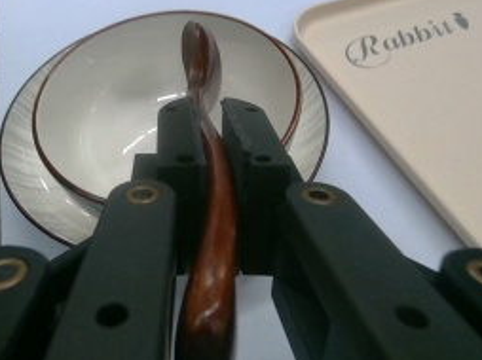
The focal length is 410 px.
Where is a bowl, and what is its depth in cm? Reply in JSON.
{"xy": [116, 76], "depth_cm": 22.2}
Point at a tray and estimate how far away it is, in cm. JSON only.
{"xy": [446, 52], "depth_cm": 28.1}
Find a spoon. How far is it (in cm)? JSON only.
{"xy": [203, 342], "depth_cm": 6.7}
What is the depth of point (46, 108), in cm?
18.6
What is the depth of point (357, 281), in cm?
5.7
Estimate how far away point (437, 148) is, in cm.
23.1
